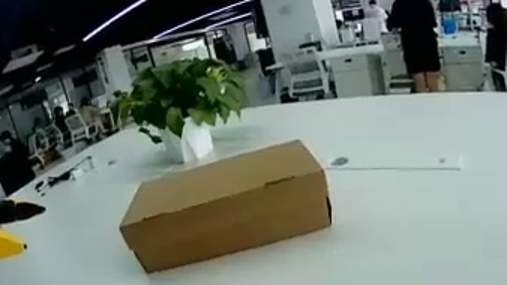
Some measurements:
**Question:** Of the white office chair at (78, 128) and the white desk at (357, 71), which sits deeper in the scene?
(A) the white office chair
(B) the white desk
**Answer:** A

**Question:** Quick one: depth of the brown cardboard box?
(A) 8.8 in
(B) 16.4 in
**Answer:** B

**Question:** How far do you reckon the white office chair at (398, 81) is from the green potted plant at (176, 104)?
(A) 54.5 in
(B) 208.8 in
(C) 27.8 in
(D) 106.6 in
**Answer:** D

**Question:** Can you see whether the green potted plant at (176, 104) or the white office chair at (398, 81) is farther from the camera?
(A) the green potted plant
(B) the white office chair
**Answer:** B

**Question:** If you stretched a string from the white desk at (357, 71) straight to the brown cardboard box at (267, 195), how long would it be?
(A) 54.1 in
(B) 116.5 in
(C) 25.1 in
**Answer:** B

